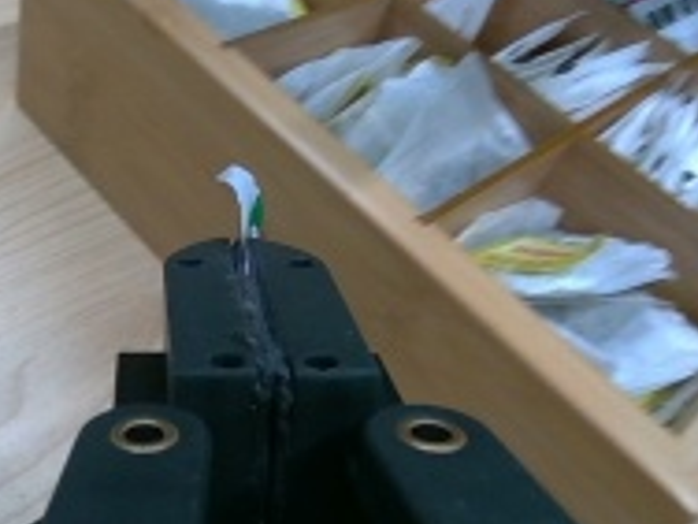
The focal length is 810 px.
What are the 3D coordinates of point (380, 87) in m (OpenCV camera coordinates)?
(0.007, -0.048, 0.235)

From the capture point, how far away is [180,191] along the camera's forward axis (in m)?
0.231

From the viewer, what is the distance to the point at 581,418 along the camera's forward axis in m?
0.171

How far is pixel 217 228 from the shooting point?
22.6cm

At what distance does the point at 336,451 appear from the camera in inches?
3.35

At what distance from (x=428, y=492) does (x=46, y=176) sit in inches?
8.76

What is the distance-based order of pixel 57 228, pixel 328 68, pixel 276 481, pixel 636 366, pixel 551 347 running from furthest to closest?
pixel 57 228
pixel 328 68
pixel 636 366
pixel 551 347
pixel 276 481

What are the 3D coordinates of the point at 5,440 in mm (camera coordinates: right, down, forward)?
(-89, 46, 195)

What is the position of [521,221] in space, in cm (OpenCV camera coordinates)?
(4.6, -1.1, 23.8)

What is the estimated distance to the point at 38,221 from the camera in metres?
0.246

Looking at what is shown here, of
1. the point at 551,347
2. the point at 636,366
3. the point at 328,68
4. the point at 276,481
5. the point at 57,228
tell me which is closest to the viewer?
the point at 276,481

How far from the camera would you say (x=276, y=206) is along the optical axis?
0.676ft

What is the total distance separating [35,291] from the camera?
0.750 feet

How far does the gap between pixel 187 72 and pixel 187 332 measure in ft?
0.441

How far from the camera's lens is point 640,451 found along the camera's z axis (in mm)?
168

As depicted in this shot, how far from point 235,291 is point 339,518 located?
0.101 ft

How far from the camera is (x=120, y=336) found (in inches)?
9.02

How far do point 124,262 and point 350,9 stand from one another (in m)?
0.100

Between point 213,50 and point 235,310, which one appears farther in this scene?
point 213,50

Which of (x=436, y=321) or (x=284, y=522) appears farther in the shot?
(x=436, y=321)

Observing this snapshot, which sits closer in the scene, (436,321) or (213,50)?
(436,321)
